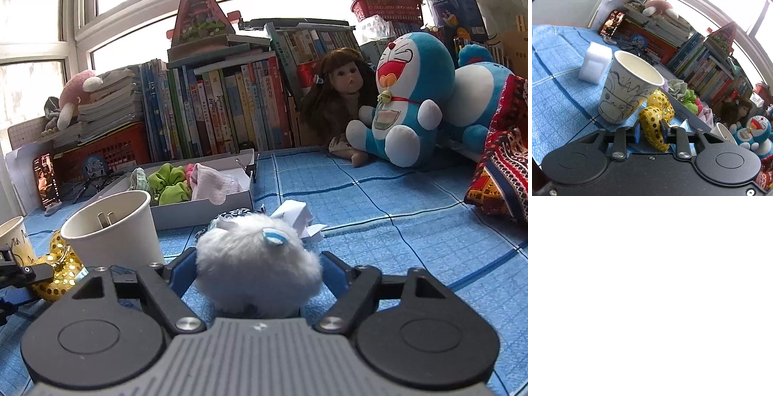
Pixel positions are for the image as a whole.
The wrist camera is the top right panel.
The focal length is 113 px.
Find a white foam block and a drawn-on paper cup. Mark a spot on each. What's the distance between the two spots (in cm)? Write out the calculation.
White foam block: pixel (595, 66), depth: about 17.1 cm
Drawn-on paper cup: pixel (628, 90), depth: about 12.6 cm
Gap across the image: about 8.3 cm
Depth gap = 17.1 - 12.6 = 4.5 cm
Straight-line distance = sqrt(gap across the image^2 + depth gap^2) = sqrt(8.3^2 + 4.5^2) = 9.4 cm
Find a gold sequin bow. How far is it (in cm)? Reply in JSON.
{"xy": [655, 120], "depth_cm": 14.1}
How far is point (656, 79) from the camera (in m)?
0.165
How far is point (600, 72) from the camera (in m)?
0.184
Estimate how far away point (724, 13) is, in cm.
52.2
